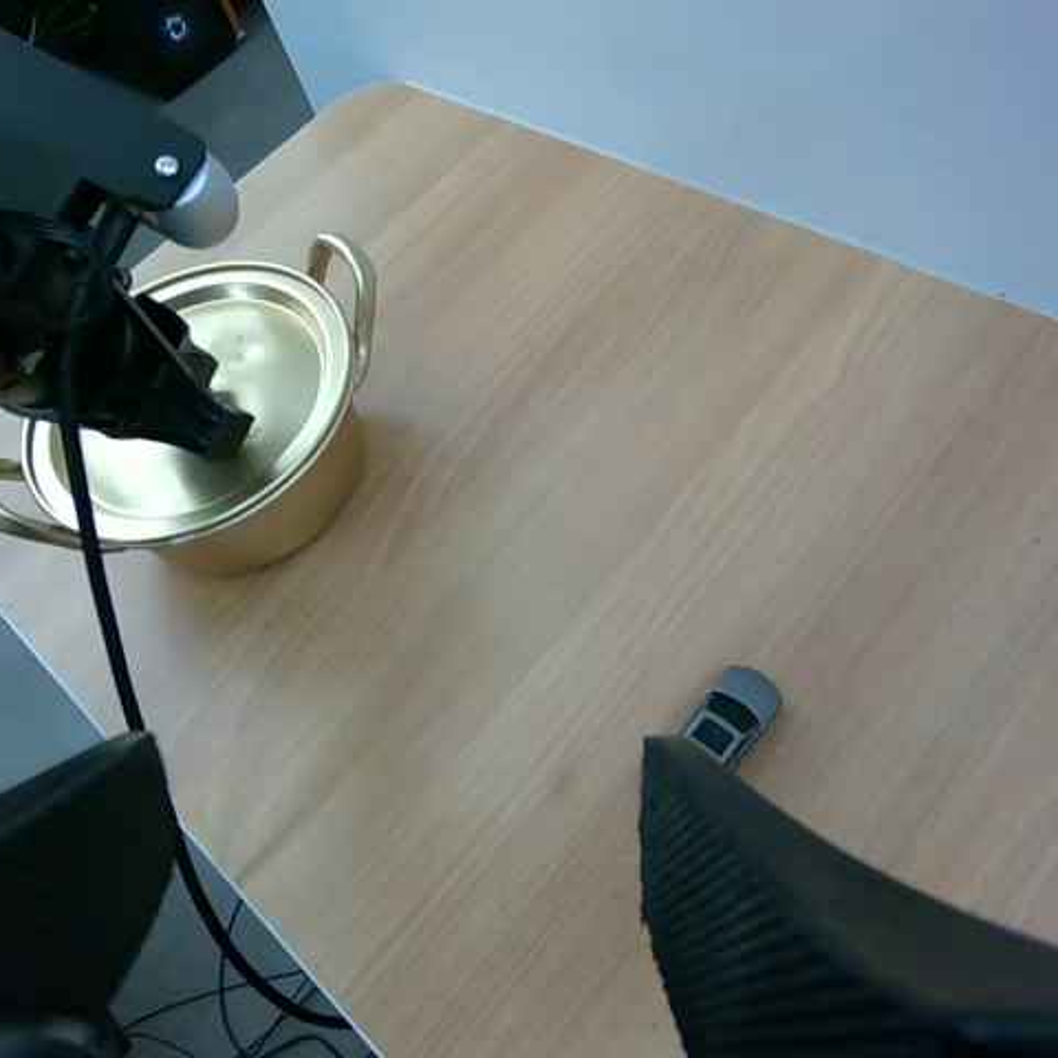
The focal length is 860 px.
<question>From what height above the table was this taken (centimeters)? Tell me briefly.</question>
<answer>It's 35.6 cm up.</answer>
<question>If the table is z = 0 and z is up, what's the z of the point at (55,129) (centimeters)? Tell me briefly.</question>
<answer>It's 22.8 cm up.</answer>
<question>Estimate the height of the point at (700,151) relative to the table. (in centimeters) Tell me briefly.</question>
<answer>It's 2.5 cm up.</answer>
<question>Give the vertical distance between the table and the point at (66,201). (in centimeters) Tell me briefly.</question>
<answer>It's 21.5 cm up.</answer>
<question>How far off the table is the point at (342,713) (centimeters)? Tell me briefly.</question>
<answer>It's 0.0 cm up.</answer>
